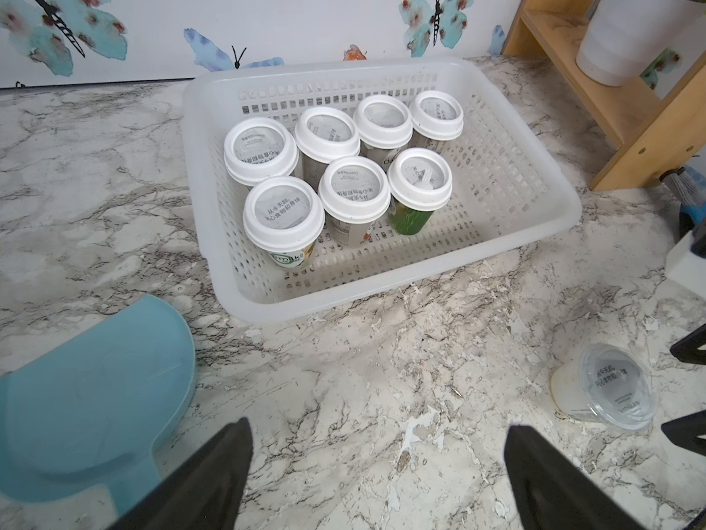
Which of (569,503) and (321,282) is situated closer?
(569,503)

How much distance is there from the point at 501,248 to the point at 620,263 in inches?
11.15

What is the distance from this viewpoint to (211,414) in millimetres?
270

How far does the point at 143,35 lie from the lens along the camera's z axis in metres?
0.442

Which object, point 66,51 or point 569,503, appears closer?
point 569,503

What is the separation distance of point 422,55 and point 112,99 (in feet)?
1.686

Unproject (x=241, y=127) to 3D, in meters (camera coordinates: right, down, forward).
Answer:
(-0.107, -0.125, 0.302)

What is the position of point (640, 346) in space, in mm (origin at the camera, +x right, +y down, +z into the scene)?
(353, 94, 333)

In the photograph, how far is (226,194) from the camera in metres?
0.268

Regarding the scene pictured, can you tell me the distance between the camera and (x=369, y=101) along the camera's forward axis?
1.130 ft

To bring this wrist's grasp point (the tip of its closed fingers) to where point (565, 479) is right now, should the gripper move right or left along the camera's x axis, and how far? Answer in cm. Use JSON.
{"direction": "right", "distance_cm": 4.1}

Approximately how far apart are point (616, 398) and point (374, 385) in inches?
8.69

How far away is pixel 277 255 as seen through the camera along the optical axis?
0.924 feet

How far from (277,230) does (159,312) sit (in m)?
0.146

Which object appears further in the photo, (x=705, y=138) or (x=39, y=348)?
(x=705, y=138)

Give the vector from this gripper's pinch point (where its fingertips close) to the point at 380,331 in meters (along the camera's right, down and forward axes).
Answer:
(0.023, 0.015, 0.223)

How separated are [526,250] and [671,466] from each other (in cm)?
25.6

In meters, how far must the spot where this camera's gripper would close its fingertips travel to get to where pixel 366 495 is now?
0.204

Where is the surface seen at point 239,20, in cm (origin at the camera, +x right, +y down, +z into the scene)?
(-16.5, -33.7, 45.9)

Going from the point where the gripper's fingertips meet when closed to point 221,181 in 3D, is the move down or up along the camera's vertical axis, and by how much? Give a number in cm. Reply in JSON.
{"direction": "up", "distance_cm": 11.9}

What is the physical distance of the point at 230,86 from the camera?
32.1 cm

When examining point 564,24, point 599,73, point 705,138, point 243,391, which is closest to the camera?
point 243,391

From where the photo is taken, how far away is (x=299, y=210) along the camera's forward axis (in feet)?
0.892

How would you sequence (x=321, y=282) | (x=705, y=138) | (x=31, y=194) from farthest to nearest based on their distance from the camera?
(x=705, y=138) > (x=31, y=194) > (x=321, y=282)

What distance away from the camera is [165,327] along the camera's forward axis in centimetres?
29.5

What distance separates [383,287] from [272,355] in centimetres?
14.2

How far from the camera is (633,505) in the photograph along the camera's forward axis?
25.7cm
